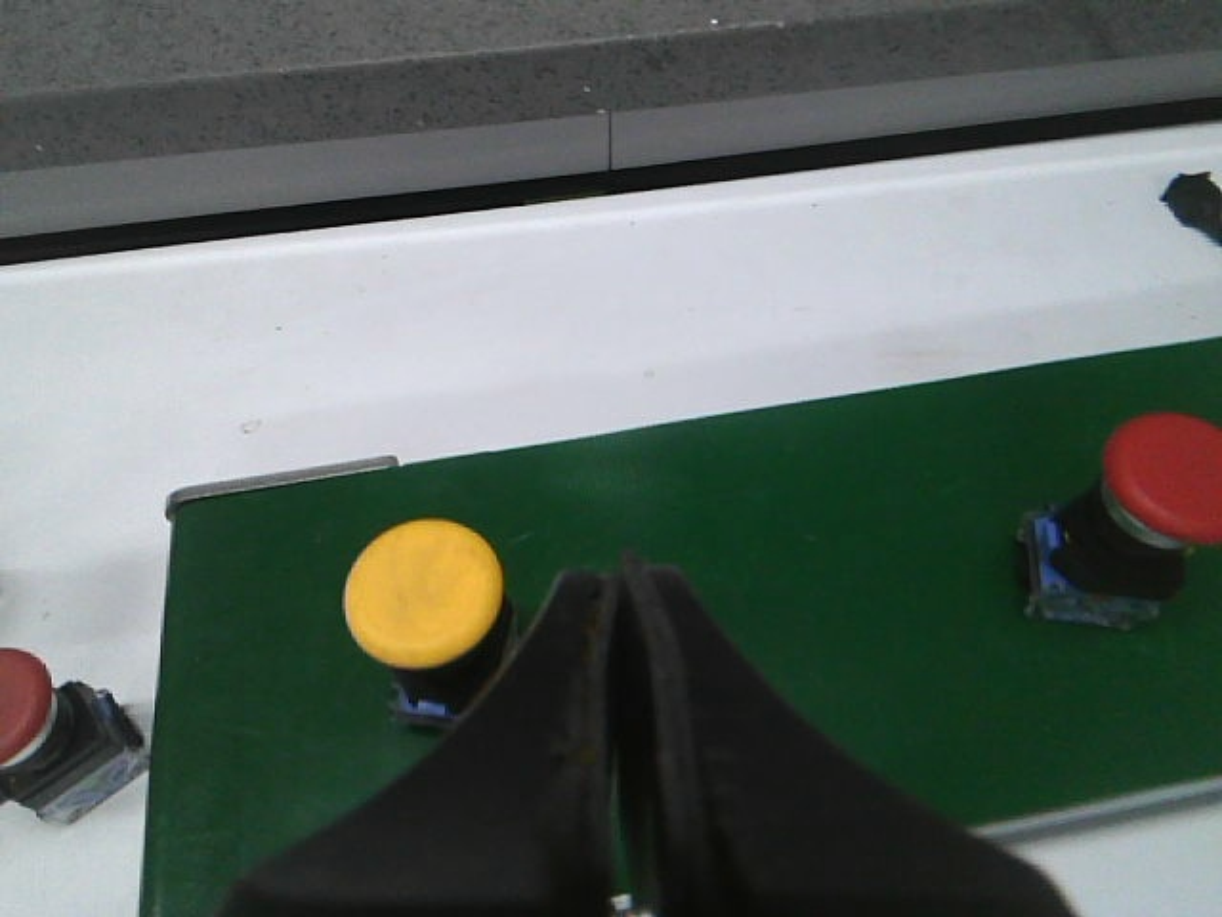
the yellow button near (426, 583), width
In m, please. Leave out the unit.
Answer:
0.040
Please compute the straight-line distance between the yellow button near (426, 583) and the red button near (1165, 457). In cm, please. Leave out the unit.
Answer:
20.5
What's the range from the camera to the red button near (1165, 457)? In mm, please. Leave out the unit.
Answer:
263
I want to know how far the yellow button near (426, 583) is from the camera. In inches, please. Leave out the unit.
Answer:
9.4
